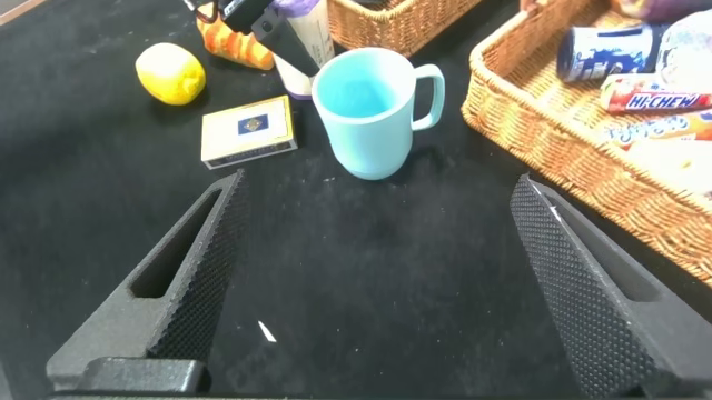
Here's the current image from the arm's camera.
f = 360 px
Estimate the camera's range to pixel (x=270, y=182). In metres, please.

around 0.363 metres

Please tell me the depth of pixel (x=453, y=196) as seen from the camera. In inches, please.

around 12.9 inches

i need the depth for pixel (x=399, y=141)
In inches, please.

around 12.0 inches

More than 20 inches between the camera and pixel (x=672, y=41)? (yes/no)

no

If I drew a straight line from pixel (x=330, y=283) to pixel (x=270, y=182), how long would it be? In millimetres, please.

around 124 millimetres

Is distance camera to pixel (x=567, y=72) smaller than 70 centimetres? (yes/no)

yes

